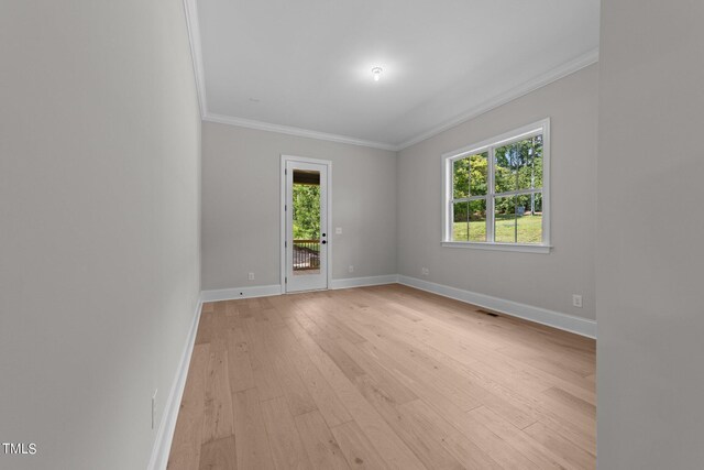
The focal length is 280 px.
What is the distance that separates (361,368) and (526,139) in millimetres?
3386

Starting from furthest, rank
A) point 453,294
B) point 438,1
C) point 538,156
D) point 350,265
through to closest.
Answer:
point 350,265 > point 453,294 > point 538,156 > point 438,1

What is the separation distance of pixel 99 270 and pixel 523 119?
4.20m

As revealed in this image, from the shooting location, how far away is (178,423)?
1547 mm

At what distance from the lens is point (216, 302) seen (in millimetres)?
4211

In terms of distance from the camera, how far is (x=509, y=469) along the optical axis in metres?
1.26

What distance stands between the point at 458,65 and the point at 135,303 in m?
3.47

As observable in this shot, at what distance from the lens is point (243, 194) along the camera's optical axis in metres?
4.50

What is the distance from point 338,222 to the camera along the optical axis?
5266 millimetres

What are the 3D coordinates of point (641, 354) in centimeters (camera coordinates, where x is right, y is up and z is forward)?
(78, -32, 74)

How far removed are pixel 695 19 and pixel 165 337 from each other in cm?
222

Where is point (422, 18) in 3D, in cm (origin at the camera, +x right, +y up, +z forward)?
(60, 183, 234)

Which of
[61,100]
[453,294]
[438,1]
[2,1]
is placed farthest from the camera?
[453,294]

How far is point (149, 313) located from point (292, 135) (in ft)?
14.0

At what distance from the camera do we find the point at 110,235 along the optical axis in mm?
742

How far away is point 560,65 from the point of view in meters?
2.98

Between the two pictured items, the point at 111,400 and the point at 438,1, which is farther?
the point at 438,1

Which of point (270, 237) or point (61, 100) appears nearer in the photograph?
point (61, 100)

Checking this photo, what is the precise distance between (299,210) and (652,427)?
15.3 feet

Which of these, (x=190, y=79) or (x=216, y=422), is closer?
(x=216, y=422)

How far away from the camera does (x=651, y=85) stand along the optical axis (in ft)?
2.43

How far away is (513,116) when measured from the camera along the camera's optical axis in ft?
11.7

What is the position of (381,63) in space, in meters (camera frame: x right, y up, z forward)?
(0.31, 1.84, 2.98)
